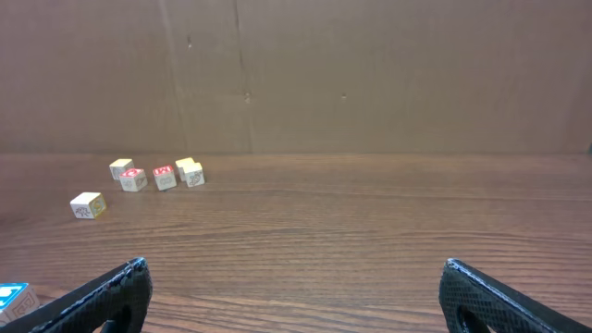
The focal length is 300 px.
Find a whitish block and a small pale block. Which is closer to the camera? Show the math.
Whitish block: pixel (89, 204), depth ≈ 44.1 cm
Small pale block: pixel (122, 165), depth ≈ 55.1 cm
Comparison: 44.1 < 55.1
Answer: whitish block
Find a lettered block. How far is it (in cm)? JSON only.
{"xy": [163, 172], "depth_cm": 51.7}
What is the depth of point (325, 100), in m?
0.586
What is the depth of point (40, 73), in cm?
63.9
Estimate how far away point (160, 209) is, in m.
0.469
